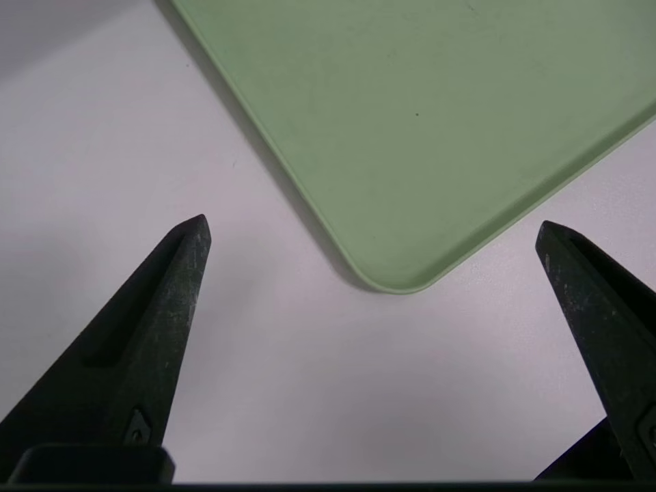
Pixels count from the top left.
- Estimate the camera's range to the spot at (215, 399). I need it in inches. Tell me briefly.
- The spot at (215, 399) appears at a camera distance of 9.6 inches.
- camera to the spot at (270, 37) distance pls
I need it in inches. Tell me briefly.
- The estimated depth of the spot at (270, 37) from the camera is 10.2 inches.
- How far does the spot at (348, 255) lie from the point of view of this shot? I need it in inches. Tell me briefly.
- The camera sees the spot at (348, 255) at a depth of 9.9 inches.
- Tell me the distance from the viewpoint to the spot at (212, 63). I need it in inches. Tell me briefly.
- The distance between the lens and the spot at (212, 63) is 10.1 inches.
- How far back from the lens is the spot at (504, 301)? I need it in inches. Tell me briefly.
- The estimated depth of the spot at (504, 301) from the camera is 10.7 inches.
